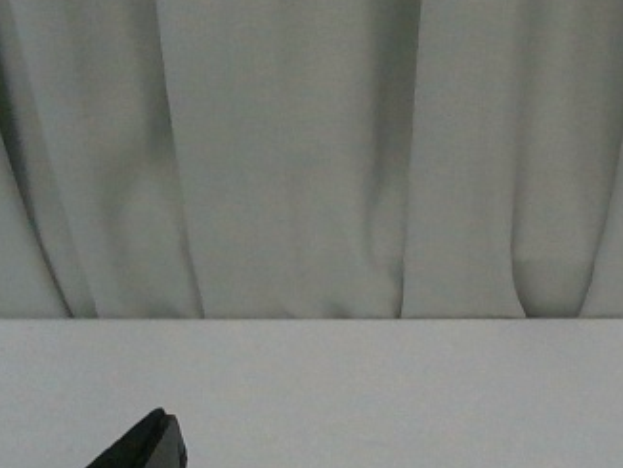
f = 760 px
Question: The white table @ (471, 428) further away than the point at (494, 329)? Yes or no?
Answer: No.

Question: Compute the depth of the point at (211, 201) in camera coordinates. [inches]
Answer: Close to 19in.

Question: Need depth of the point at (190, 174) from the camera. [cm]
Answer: Its depth is about 47cm.

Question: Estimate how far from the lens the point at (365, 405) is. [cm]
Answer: It's about 46cm away.

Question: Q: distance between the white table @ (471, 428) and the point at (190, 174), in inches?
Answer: Around 9in.

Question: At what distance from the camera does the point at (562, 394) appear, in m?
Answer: Somewhere near 0.46m.

